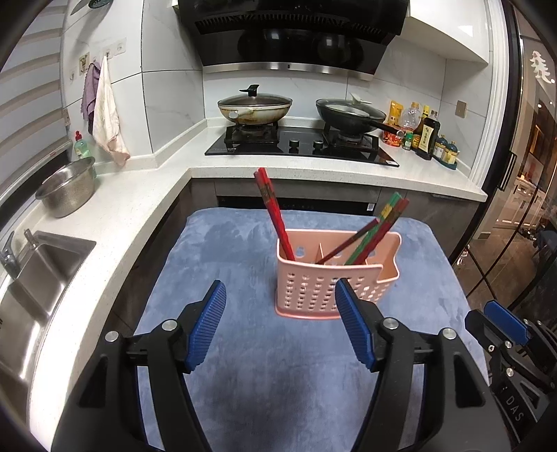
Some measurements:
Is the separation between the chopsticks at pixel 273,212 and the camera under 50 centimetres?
Yes
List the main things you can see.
A pink basket holding red, green and dark sticks, a blue-grey mat, two lidded pans on a black gas stove, a range hood, bottles, a metal pot, a sink, hanging cloths and black robot grippers.
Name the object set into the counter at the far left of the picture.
It is a stainless steel sink.
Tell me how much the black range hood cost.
Can't tell from the photo.
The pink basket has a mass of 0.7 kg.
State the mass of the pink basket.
The pink basket has a mass of 0.7 kg.
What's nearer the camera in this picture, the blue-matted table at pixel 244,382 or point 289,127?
The blue-matted table at pixel 244,382
